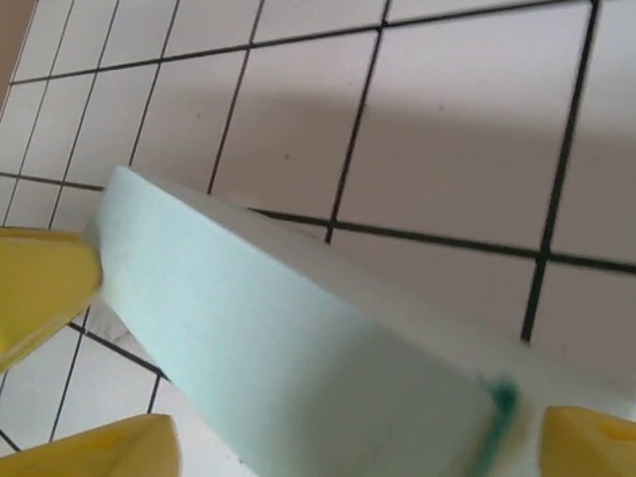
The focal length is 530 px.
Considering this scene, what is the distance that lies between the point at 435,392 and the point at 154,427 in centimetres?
4.7

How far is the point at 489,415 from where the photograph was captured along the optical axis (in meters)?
0.084

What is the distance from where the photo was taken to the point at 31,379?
16.02 inches

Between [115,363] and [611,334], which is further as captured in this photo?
[115,363]

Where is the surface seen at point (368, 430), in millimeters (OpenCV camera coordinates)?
(9, 35, 96)

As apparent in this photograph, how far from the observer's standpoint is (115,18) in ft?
1.515

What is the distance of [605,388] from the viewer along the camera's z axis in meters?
0.156

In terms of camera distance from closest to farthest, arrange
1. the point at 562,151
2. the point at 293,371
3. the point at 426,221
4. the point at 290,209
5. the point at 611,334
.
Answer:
the point at 293,371 < the point at 611,334 < the point at 562,151 < the point at 426,221 < the point at 290,209

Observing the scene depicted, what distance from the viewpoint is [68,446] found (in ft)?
0.259

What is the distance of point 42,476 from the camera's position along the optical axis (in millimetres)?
73

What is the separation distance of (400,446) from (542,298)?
0.365 ft

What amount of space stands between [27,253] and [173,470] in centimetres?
9.5

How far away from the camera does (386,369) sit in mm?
97

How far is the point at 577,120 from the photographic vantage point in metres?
0.187

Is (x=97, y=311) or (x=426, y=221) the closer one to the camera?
(x=426, y=221)

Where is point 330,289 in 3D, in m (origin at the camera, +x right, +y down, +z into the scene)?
(0.003, 0.011, 0.117)

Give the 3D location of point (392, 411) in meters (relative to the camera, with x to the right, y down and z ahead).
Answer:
(0.013, 0.031, 0.094)

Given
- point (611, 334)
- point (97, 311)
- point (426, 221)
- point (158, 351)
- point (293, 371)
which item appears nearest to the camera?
point (293, 371)

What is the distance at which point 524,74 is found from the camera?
20.4 centimetres

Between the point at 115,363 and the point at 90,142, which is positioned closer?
the point at 115,363

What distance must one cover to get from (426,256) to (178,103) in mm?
227

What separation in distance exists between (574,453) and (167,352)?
9.9 centimetres

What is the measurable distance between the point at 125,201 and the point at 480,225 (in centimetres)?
12.7
